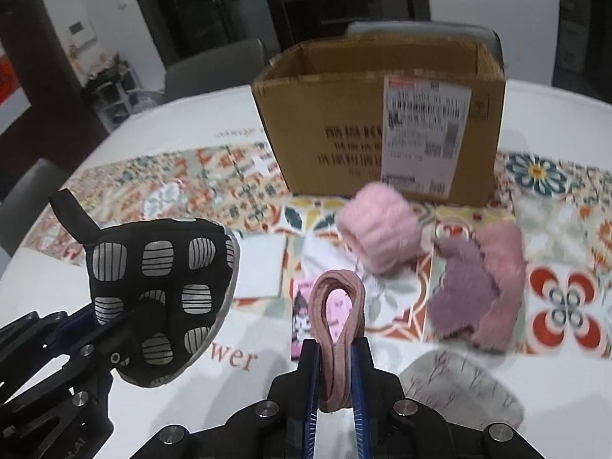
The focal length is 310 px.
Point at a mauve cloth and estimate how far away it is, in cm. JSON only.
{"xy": [335, 354], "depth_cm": 12.3}
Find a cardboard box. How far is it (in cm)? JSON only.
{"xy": [318, 96], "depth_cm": 25.0}
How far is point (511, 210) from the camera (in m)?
0.304
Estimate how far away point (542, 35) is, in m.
0.853
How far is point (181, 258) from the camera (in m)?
0.135
